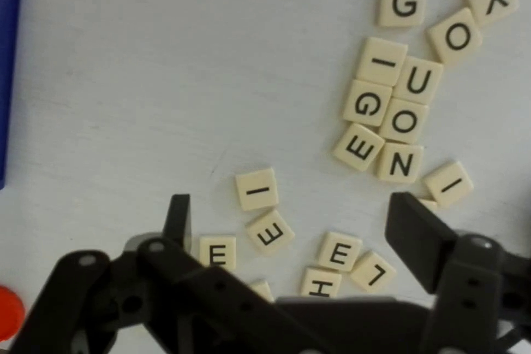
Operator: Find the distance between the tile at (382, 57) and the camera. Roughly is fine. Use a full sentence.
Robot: The depth of the tile at (382, 57) is 7 inches.
